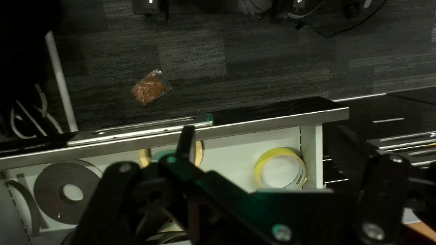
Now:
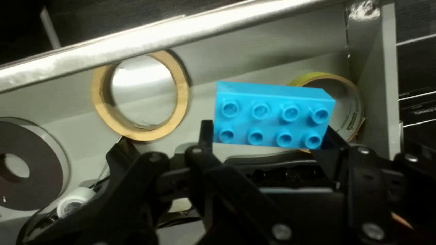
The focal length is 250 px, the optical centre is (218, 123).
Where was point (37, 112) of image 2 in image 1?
[95, 156]
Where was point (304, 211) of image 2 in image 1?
on the gripper
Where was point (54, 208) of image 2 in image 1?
hidden
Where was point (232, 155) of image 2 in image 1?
hidden
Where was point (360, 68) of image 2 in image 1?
[305, 149]
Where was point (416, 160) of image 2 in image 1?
on the gripper
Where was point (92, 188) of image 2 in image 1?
hidden
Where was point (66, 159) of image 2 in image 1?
hidden
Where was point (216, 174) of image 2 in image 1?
on the gripper
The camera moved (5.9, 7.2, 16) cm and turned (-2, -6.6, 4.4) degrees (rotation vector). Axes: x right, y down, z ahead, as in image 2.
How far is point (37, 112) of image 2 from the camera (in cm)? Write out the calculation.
Match in image 1: (95, 156)
Lens distortion: small
With the camera's turn undone = (95, 156) rotated by (2, 6.6, -4.4) degrees = (132, 154)
Disparity in x = 132 - 37 = 95 px
Pixels from centre = 132 - 218 = -86 px
Depth = (focal length × move right - pixels from centre × move ahead) / disparity = (250 × 5.9 - (-86) × 16) / 95 = (1475 - (-1376)) / 95 = 2851 / 95 = 30.0 cm
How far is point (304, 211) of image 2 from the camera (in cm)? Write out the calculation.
Match in image 1: it moves with the camera, so can't triangulate
Depth ≈ 8.5 cm
